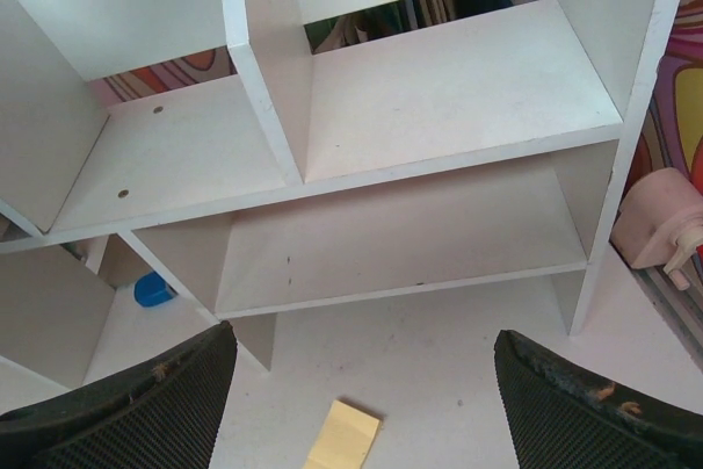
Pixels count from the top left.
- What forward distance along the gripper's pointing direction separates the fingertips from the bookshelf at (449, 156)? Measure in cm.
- About 14.2 cm.
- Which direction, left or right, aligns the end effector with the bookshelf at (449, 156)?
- Confirmed: right.
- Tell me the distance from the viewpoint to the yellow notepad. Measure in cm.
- It's about 43.5 cm away.
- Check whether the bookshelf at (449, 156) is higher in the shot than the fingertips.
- Yes.
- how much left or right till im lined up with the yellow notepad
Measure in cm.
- Roughly 1.9 cm left.
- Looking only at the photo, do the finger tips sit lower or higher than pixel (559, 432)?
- The finger tips are higher in the photo.
